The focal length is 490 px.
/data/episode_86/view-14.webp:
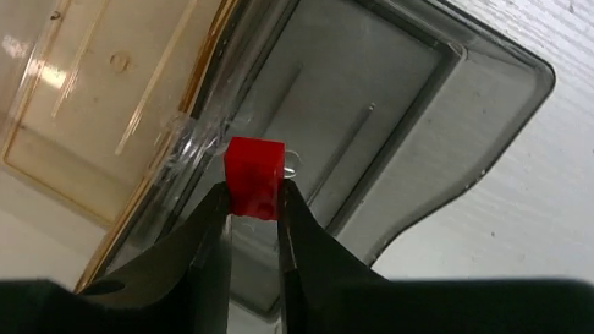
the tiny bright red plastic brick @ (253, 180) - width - 0.016 m
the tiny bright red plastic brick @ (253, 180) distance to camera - 0.139 m
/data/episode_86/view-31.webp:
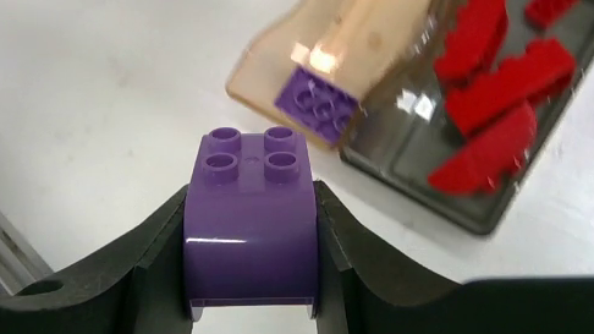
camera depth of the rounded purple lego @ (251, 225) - 0.112 m
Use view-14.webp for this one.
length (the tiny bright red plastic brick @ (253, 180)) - 0.024 m
